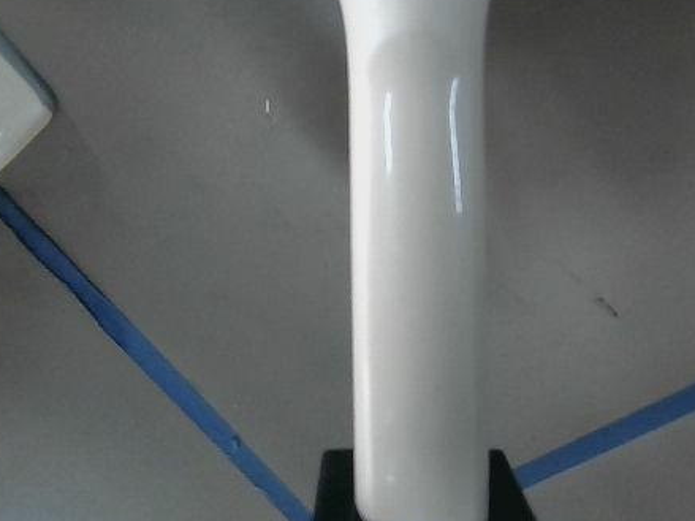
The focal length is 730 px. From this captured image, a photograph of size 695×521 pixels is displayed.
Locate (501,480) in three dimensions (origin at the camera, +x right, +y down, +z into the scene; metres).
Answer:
(0.030, 0.042, 0.143)

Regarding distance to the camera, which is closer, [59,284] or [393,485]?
[393,485]

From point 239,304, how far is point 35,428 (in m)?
0.101

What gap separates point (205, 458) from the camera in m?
0.278

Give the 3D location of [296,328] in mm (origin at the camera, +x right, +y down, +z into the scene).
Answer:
(-17, 23, 245)

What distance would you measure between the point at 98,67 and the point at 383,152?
0.118m

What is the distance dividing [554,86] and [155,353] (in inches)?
6.22

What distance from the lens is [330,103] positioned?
206 mm

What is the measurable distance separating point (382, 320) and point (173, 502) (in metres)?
0.195

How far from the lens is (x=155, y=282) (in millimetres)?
243

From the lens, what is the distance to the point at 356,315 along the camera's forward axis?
13.4 cm

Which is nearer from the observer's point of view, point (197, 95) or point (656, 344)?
point (197, 95)

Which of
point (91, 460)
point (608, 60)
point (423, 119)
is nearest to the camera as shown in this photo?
point (423, 119)

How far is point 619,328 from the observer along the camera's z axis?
0.230m

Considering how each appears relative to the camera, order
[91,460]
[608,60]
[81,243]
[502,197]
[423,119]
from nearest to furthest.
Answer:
[423,119]
[608,60]
[502,197]
[81,243]
[91,460]

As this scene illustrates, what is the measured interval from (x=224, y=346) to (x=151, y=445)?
0.056m

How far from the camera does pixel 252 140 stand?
21.4cm

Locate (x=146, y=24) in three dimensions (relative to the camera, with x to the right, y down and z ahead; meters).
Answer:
(-0.056, -0.065, 0.201)

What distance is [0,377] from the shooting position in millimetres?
269

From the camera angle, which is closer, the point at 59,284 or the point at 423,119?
the point at 423,119

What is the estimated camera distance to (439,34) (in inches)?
4.85

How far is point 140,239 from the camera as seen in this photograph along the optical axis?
0.235m

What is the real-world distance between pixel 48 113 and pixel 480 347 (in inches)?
6.03
